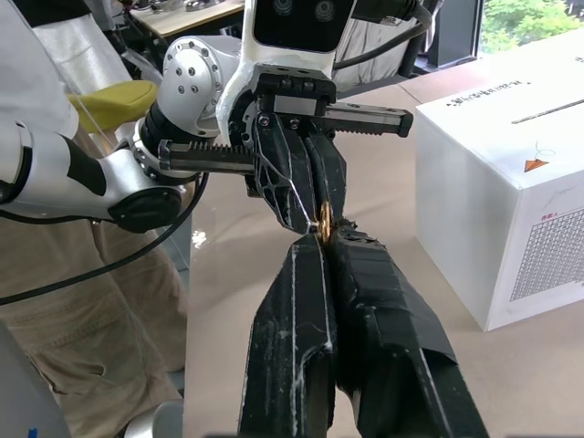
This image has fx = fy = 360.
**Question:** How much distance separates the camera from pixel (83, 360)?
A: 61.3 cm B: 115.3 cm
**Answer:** A

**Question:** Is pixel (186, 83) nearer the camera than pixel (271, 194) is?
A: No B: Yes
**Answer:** A

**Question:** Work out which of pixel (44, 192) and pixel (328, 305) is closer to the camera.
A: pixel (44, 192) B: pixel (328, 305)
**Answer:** B

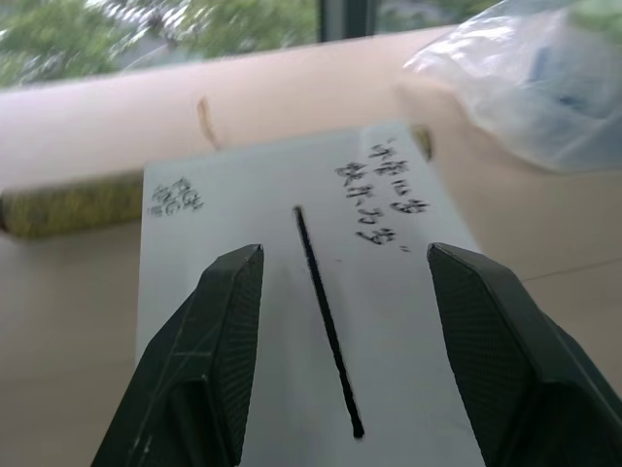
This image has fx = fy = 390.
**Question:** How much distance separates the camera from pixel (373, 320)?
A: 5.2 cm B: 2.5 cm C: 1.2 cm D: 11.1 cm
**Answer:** D

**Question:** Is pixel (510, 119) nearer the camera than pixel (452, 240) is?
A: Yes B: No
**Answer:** B

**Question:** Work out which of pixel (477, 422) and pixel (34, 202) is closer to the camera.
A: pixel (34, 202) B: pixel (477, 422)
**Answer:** B

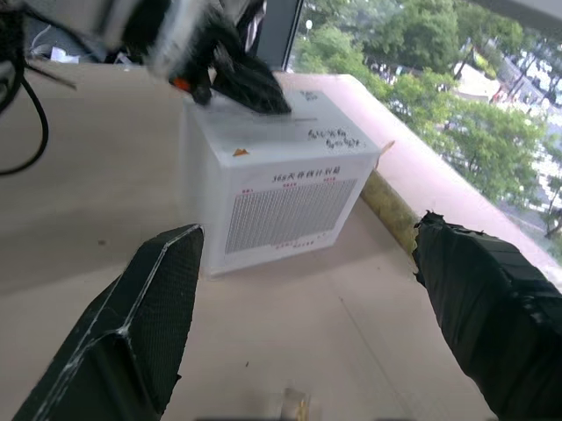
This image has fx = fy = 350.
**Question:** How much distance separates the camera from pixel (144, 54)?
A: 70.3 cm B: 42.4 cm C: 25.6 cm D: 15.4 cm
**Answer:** C

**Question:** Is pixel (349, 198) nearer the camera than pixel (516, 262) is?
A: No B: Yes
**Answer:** A

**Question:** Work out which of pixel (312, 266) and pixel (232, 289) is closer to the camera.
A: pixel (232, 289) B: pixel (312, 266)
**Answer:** A

